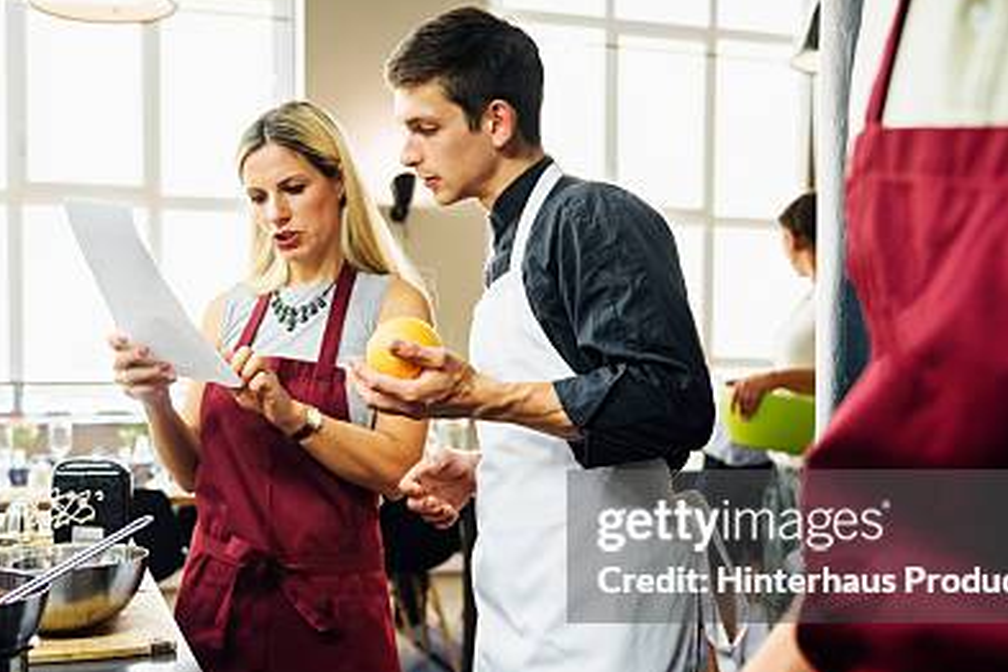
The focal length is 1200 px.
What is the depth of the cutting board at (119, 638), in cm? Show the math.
Edge pixels: (30, 664), (162, 591)
Actual size ≈ 19.9 cm
Size in the image = √((162 − 30)² + (664 − 591)²) = 151 px
Distance = focal length × actual size ÷ size in the image = 1200 × 19.9 ÷ 151 = 158.1 cm
